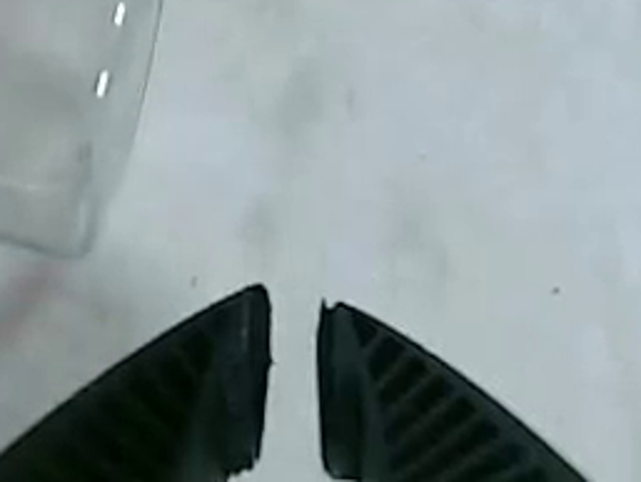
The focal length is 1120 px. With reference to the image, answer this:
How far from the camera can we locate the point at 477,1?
0.193 metres

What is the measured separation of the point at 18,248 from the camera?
16.4 centimetres

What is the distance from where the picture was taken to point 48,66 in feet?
0.544

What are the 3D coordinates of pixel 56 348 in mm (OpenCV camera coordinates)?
(-37, 15, 159)

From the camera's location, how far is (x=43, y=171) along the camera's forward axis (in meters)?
0.166

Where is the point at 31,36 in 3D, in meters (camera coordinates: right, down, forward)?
(-0.043, -0.030, 0.166)

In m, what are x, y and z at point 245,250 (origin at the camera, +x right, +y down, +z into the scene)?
(-0.011, 0.001, 0.171)

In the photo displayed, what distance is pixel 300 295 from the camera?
171mm

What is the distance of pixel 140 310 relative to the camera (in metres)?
0.165

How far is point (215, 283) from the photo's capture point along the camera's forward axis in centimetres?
16.8

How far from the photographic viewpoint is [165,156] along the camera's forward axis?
17.0 centimetres

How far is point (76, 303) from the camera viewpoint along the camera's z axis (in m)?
0.163
